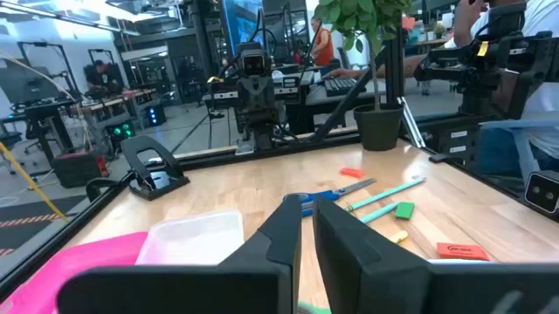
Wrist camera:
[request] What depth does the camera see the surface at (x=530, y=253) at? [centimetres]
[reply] Roughly 31.1 cm from the viewpoint.
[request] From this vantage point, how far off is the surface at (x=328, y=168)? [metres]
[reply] Maybe 0.630 m.
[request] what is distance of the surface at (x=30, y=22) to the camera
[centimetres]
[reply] About 403.0 cm from the camera.
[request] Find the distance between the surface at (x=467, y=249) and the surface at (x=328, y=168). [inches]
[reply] approx 13.2 in
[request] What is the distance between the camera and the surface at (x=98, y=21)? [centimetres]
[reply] Depth: 465.7 cm.
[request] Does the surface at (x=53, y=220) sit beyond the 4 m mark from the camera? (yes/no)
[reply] No
